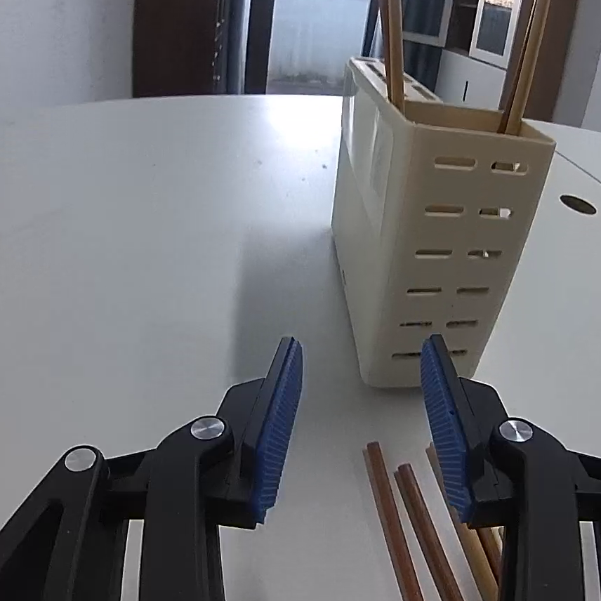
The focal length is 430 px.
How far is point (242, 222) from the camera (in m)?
0.409
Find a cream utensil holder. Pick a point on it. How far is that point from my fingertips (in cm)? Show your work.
Where the fingertips would meet: pixel (360, 357), depth ~ 13.1 cm
Cream utensil holder: pixel (439, 244), depth ~ 20.4 cm
Ahead = object depth - fingertip depth = 20.4 - 13.1 = 7.3 cm
Right of the fingertips ~ 3.7 cm
Down from the fingertips ~ -3.5 cm
Distance = sqrt(ahead**2 + right**2 + down**2) = sqrt(7.3**2 + 3.7**2 + (-3.5)**2) = 8.9 cm
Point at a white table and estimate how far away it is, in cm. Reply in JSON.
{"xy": [88, 231], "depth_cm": 35.6}
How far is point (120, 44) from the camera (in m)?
1.626
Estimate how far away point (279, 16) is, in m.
2.919
